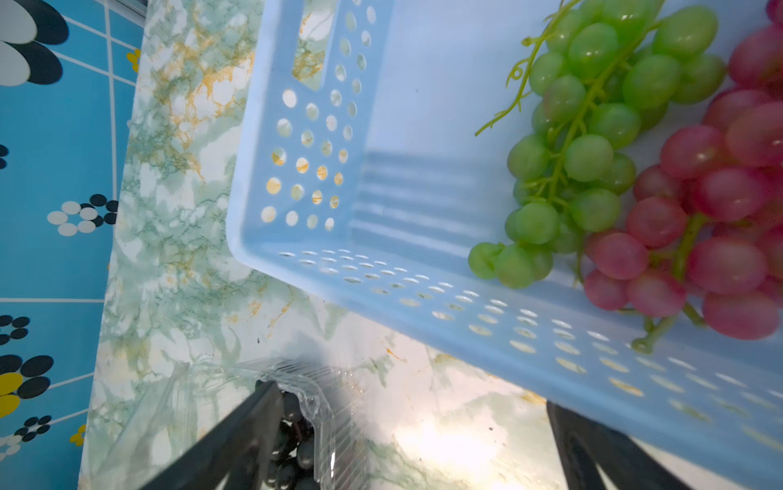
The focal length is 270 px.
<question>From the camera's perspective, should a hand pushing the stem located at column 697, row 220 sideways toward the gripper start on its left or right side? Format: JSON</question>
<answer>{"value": "right"}</answer>
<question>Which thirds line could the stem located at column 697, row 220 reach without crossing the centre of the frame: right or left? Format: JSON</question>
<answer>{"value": "right"}</answer>
